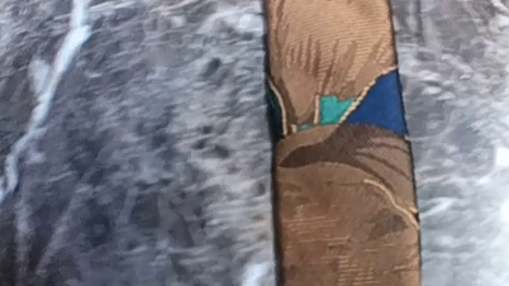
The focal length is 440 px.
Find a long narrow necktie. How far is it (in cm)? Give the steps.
Position in the image: (346, 215)
Edge pixels: (275, 182), (411, 174)
Apparent size = √((411 − 275)² + (182 − 174)²) = 136 px
True size ≈ 3.4 cm
Distance = focal length × true size ÷ apparent size = 440 × 3.4 ÷ 136 = 11.0 cm
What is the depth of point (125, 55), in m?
0.118
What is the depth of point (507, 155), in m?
0.103
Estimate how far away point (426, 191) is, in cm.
10.4
